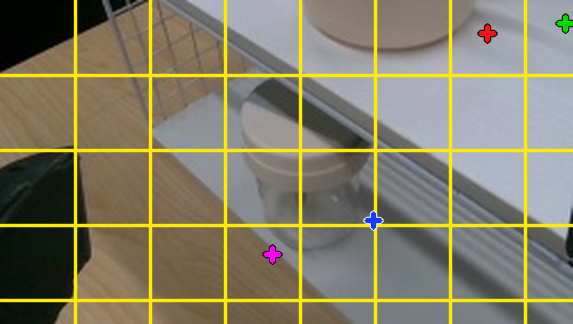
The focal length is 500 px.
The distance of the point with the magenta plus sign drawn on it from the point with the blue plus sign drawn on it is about 3.2 inches.
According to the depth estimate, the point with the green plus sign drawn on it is 8.9 inches from the camera.
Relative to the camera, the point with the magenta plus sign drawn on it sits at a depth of 15.4 inches.
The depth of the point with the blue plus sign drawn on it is 15.1 inches.
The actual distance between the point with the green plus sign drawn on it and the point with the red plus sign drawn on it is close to 1.5 inches.
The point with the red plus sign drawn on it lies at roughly 8.9 inches from the camera.
